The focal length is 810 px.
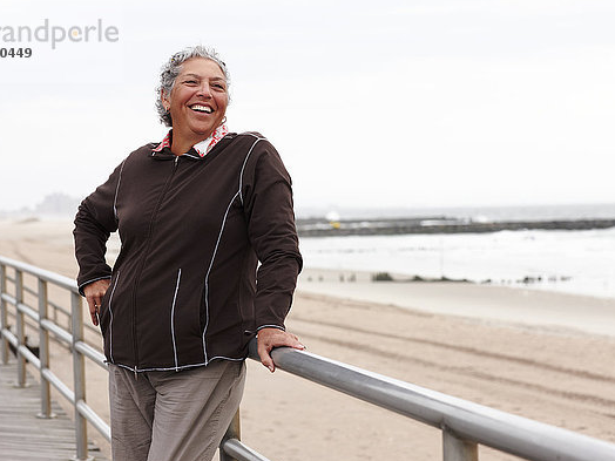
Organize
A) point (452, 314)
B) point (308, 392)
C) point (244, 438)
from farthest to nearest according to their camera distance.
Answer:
point (452, 314), point (308, 392), point (244, 438)

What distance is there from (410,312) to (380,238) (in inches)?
1366

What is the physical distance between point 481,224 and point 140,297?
6369 cm

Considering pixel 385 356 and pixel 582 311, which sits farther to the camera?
pixel 582 311

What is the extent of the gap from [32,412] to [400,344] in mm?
6370

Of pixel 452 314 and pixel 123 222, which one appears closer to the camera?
pixel 123 222

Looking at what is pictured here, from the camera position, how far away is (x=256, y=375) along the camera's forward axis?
25.7ft

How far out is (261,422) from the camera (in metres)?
6.27

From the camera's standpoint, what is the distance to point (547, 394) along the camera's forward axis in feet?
25.2

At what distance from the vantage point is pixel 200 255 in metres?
1.79

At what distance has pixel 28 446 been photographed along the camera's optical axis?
4050 mm

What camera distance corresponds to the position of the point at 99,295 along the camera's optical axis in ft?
7.17

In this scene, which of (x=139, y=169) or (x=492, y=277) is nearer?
(x=139, y=169)

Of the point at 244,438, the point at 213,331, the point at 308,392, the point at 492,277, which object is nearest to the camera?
the point at 213,331

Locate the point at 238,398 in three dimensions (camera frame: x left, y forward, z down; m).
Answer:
(0.16, 1.94, 0.40)

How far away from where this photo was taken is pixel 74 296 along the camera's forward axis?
136 inches

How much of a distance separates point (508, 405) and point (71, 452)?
174 inches

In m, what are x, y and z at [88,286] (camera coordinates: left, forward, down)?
(0.60, 2.21, 0.15)

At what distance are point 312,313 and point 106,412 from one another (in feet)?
23.0

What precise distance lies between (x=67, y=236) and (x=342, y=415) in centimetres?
5111

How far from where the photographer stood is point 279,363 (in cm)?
166

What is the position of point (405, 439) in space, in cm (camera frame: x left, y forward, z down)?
(-71, 589, 151)

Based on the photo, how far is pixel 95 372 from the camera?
829cm
